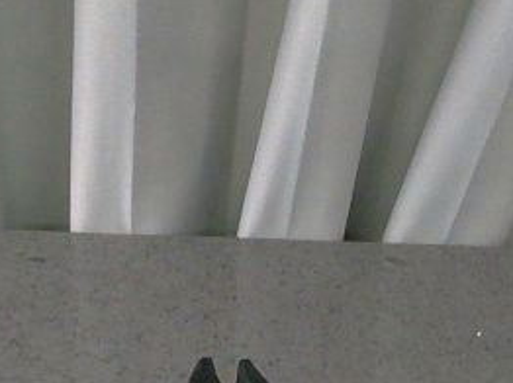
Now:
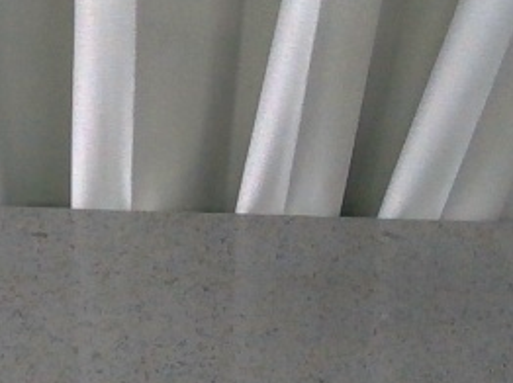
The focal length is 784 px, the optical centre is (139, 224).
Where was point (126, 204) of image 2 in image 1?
[126, 228]
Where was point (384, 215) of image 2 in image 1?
[389, 240]
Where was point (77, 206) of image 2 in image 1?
[76, 230]
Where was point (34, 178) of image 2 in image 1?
[32, 201]
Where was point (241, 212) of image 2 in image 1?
[243, 236]
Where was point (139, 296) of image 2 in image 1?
[139, 323]
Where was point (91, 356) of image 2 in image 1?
out of view
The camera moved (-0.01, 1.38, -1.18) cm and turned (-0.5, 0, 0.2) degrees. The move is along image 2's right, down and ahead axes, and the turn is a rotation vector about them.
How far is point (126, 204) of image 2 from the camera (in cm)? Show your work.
Same point in image 1: (126, 228)
Lens distortion: small
Without the rotation = (126, 228) rotated by (0.5, 0, -0.2) degrees = (126, 221)
Shift in y = 221 - 204 = 17 px
Pixels from centre = 221 - 224 = -3 px
Depth = (focal length * move down - pixels from centre * move ahead) / shift = (784 * 1.38 - (-3) * (-1.18)) / 17 = (1081.92 - 3.54) / 17 = 1078.38 / 17 = 63.4 cm
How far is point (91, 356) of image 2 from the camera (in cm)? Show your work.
Same point in image 1: out of view, so can't triangulate
Depth by eye ~ 49.6 cm
